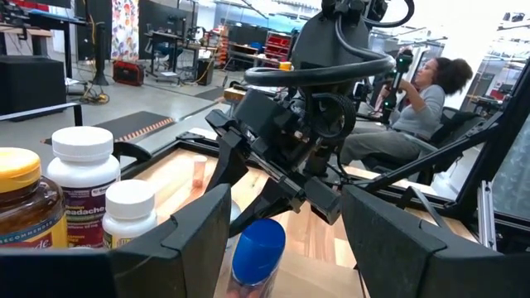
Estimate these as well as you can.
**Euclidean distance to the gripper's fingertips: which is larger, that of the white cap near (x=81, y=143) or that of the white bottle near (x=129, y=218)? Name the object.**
white cap

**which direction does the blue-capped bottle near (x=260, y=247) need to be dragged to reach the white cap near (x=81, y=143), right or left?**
left

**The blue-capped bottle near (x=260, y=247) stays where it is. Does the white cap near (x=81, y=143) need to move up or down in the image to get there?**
down

